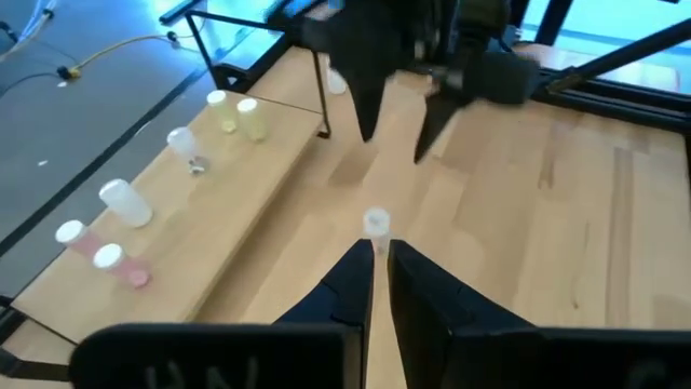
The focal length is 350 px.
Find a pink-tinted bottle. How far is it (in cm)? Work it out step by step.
Pixel: (113, 260)
Endpoints: (97, 251), (149, 278)
Size in the image = √((149 − 97)² + (278 − 251)²) = 59 px
Real size ≈ 6.2 cm
Depth = focal length × real size ÷ size in the image = 350 × 6.2 ÷ 59 = 36.8 cm
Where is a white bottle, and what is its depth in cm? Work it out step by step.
Pixel: (119, 195)
Endpoints: (106, 184), (145, 223)
Size in the image = √((145 − 106)² + (223 − 184)²) = 55 px
Real size ≈ 6.4 cm
Depth = focal length × real size ÷ size in the image = 350 × 6.4 ÷ 55 = 40.7 cm
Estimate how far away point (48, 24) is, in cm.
273.3
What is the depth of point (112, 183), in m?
0.404
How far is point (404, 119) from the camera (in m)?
0.595
